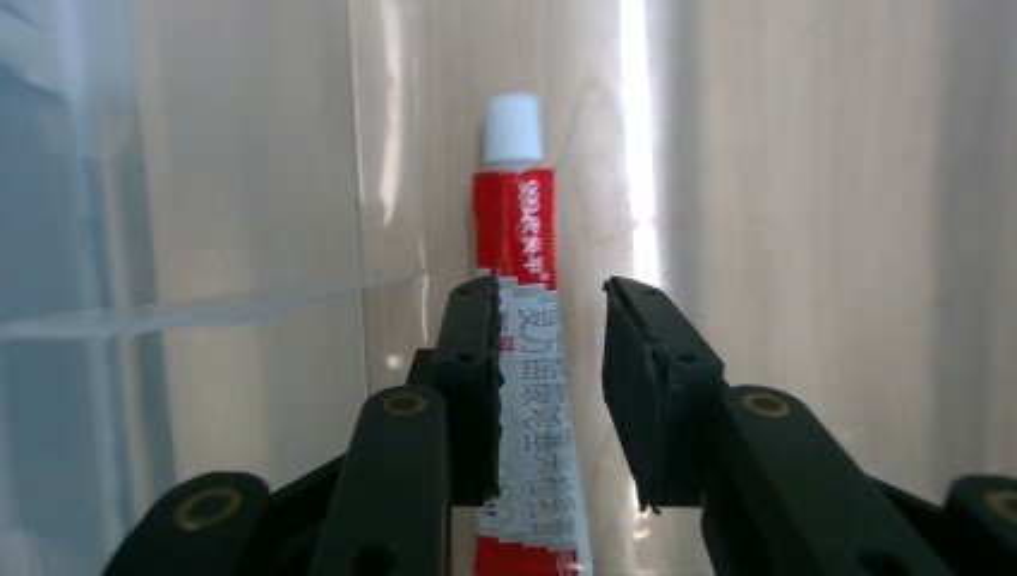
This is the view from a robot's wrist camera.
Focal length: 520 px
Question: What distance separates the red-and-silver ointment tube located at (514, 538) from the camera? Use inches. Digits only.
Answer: 3.8

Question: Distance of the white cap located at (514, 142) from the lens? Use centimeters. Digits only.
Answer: 10.6

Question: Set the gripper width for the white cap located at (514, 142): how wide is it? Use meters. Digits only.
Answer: 0.012

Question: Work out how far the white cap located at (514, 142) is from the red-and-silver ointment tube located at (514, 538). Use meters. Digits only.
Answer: 0.076

